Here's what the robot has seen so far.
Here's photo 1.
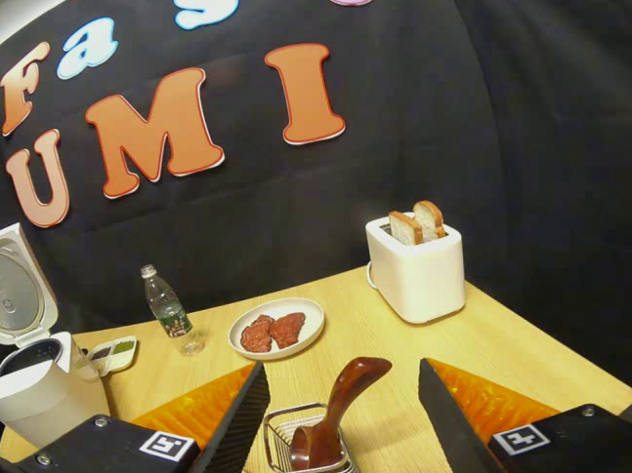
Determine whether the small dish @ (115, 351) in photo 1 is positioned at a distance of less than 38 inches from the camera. yes
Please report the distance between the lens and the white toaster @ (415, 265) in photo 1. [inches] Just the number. 17.1
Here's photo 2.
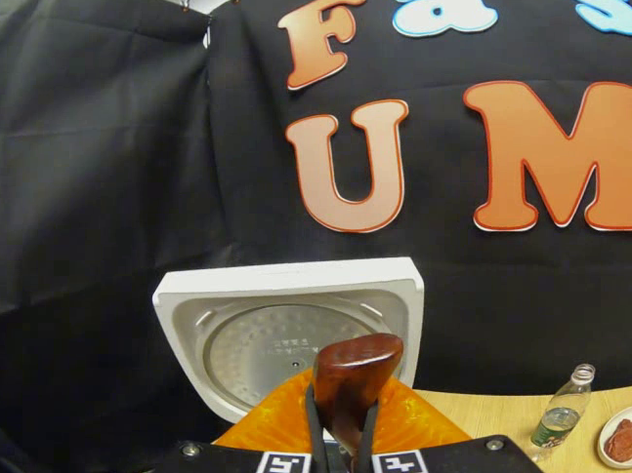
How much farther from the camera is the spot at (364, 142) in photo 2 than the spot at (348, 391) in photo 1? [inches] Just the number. 16.5
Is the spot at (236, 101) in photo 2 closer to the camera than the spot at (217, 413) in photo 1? no
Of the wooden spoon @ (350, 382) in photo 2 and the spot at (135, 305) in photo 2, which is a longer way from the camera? spot at (135, 305) in photo 2
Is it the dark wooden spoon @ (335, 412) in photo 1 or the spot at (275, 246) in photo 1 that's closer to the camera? dark wooden spoon @ (335, 412) in photo 1
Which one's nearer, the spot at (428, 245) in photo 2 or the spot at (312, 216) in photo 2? spot at (428, 245) in photo 2
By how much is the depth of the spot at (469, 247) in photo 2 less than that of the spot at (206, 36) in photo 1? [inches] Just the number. 3.3
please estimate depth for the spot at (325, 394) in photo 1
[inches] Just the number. 14.9
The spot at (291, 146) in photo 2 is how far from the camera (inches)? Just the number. 28.4
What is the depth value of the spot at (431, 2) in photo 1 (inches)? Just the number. 25.2
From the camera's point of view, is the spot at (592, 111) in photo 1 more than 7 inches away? yes
